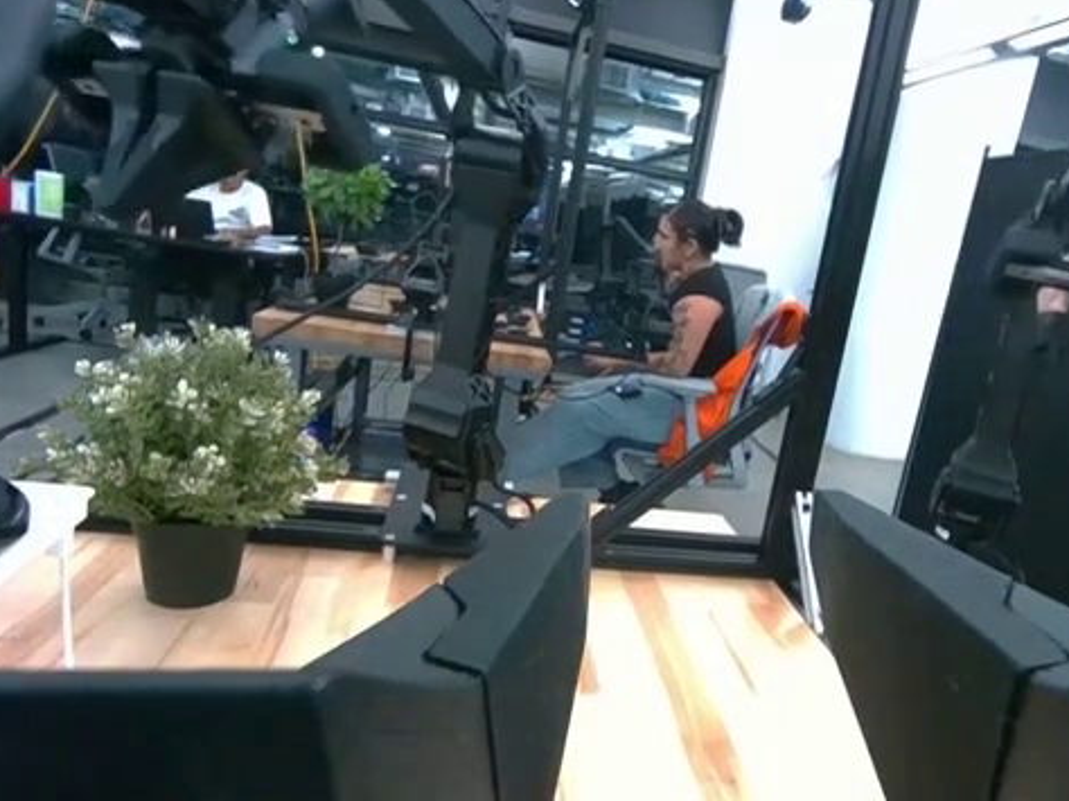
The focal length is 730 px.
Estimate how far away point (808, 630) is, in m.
0.705
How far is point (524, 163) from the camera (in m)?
0.662
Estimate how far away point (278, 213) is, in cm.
345.4
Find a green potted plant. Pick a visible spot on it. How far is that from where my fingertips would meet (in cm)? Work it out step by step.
Where the fingertips would meet: at (706, 530), depth ≈ 11.0 cm
Green potted plant: at (199, 461), depth ≈ 50.7 cm
Ahead = object depth - fingertip depth = 50.7 - 11.0 = 39.7 cm
Right of the fingertips ≈ -31.6 cm
Down from the fingertips ≈ 2.2 cm
Distance = sqrt(ahead^2 + right^2 + down^2) = sqrt(39.7^2 + (-31.6)^2 + 2.2^2) = 50.8 cm
